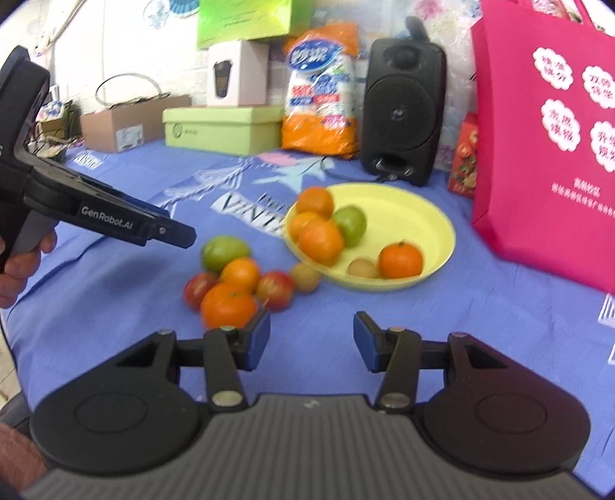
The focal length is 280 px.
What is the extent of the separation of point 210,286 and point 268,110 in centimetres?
40.1

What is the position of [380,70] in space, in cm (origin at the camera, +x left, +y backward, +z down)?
(-10.7, -36.5, -26.6)

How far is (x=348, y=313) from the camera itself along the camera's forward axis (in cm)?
22.2

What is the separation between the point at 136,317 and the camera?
7.75 inches

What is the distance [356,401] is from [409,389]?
0.014 meters

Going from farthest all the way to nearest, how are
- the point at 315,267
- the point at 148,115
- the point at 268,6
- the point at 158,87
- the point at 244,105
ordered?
the point at 158,87 → the point at 148,115 → the point at 244,105 → the point at 268,6 → the point at 315,267

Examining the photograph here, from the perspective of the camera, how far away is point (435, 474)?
3.4 cm

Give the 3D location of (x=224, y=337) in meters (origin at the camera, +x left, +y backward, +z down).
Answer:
(0.028, -0.088, 0.030)

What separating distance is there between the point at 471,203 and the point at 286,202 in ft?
0.888

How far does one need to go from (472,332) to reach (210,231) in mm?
281

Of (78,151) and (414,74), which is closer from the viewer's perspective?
(414,74)

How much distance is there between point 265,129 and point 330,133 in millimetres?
124

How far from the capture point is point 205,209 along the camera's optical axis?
0.343 m

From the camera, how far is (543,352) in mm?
173

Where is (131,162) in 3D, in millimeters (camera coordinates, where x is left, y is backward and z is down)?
(383, -508, -181)

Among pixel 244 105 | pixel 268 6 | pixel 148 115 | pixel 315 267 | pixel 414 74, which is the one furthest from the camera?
pixel 148 115

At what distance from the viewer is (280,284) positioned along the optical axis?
21.6 cm

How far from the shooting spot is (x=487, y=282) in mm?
247

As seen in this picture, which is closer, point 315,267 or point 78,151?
point 315,267

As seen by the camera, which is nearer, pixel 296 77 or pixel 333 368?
pixel 333 368

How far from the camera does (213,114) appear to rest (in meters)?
0.495

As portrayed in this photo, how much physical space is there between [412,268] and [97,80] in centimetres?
148.9

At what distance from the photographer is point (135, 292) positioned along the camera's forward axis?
0.219m
